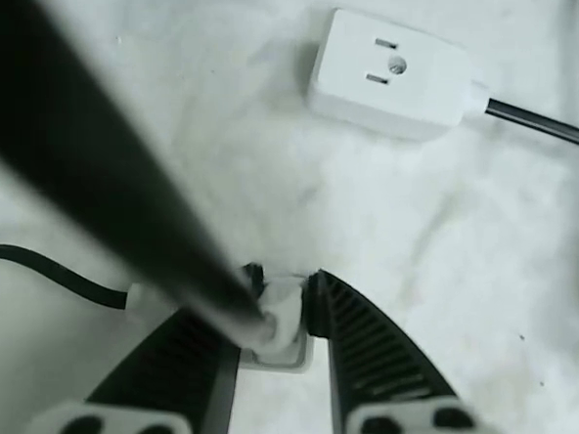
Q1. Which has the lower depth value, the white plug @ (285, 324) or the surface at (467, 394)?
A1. white plug @ (285, 324)

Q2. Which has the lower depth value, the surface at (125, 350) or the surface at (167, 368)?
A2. surface at (167, 368)

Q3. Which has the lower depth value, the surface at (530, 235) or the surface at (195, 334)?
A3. surface at (195, 334)

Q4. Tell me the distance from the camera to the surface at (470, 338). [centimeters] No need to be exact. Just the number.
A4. 15

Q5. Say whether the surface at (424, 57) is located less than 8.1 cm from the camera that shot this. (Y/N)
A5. N.

